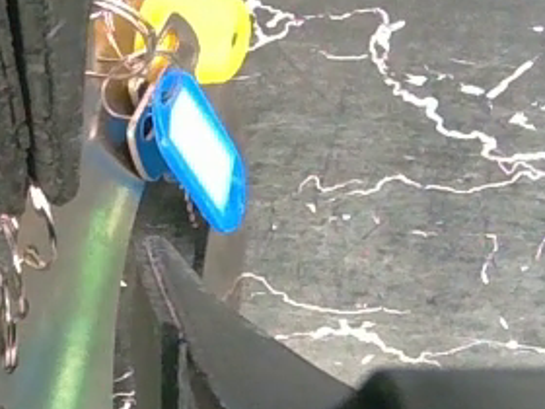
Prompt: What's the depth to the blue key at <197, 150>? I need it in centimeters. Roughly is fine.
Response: 19

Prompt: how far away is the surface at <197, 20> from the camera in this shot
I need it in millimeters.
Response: 225

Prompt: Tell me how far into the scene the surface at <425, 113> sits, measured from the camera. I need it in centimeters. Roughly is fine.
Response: 25

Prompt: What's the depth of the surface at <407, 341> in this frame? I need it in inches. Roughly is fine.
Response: 9

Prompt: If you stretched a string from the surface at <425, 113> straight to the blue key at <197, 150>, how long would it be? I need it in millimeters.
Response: 82

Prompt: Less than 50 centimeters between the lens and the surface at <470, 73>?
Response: yep

